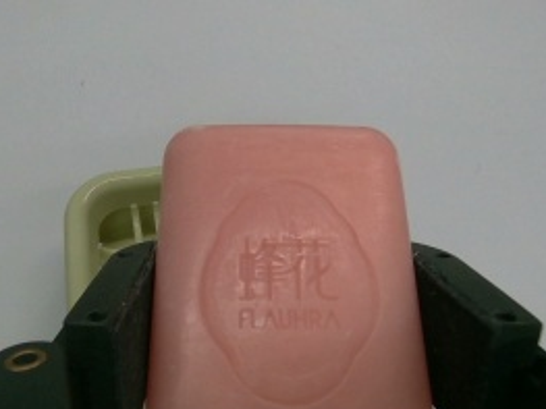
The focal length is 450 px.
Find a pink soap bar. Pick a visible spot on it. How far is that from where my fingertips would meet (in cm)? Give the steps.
Where the fingertips would meet: at (269, 279), depth ≈ 11.4 cm
Pink soap bar: at (289, 405), depth ≈ 7.4 cm
Ahead = object depth - fingertip depth = 7.4 - 11.4 = -4.0 cm
Right of the fingertips ≈ 0.0 cm
Down from the fingertips ≈ 1.8 cm
Distance = √(ahead² + right² + down²) = √((-4.0)² + 0.0² + 1.8²) = 4.4 cm
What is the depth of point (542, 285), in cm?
19.9
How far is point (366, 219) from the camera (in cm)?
8.5
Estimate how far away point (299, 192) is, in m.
0.086
